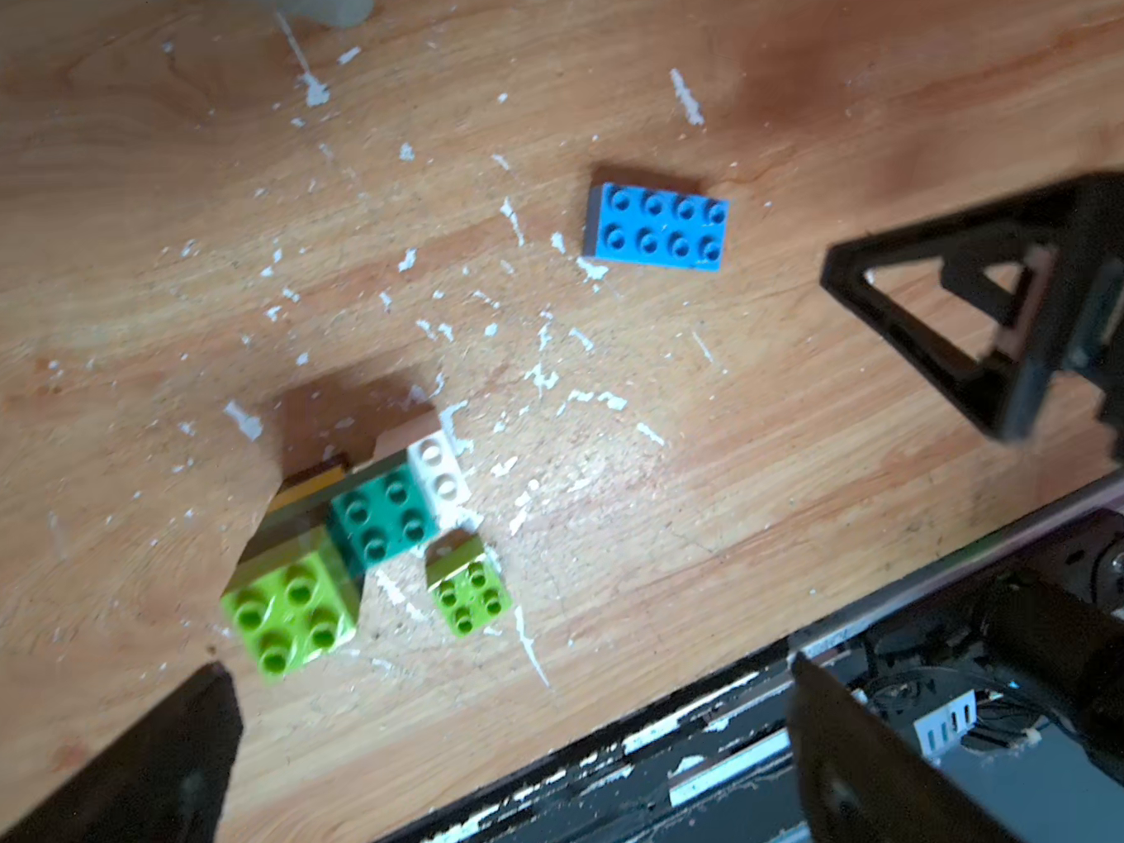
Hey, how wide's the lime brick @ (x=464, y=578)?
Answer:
Best guess: 3.2 cm.
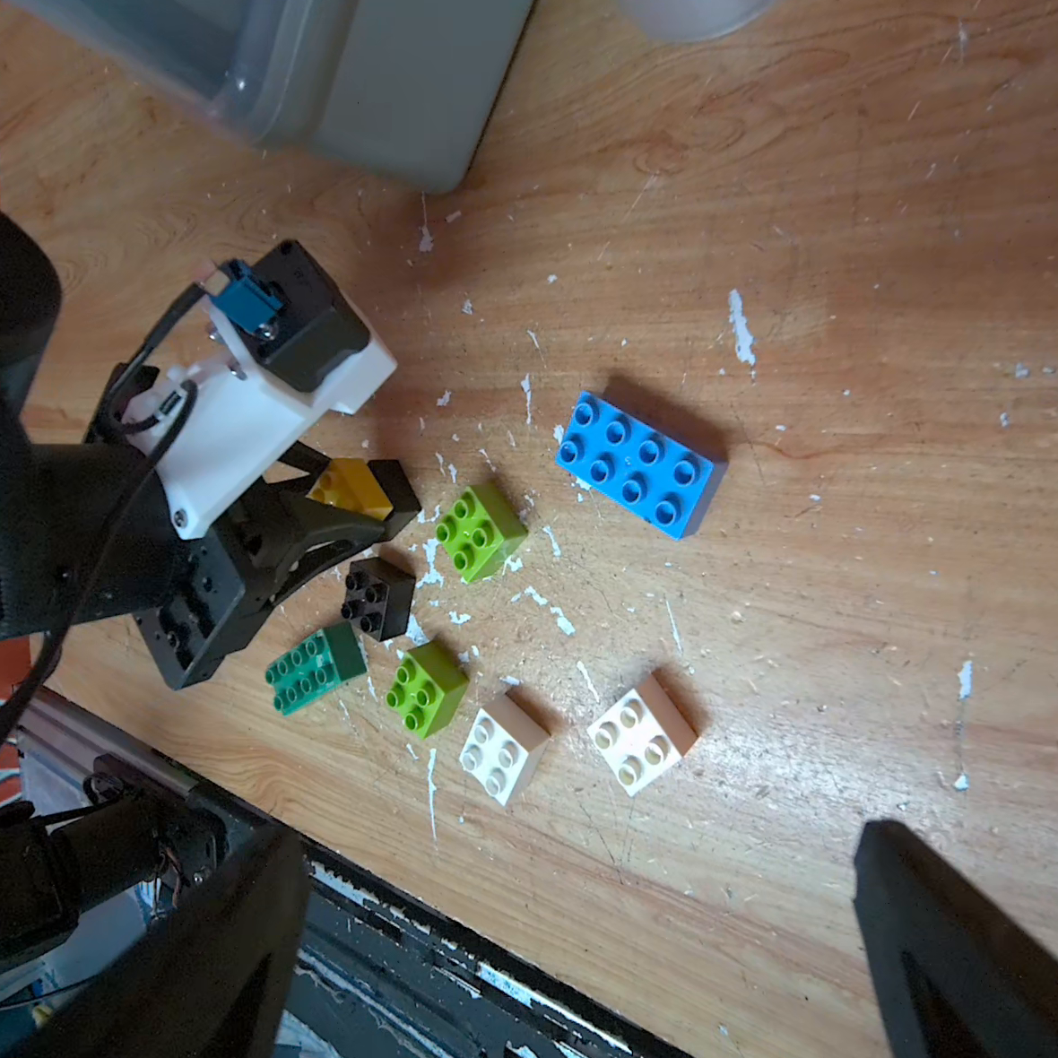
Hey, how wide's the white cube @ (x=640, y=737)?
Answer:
Best guess: 3.7 cm.
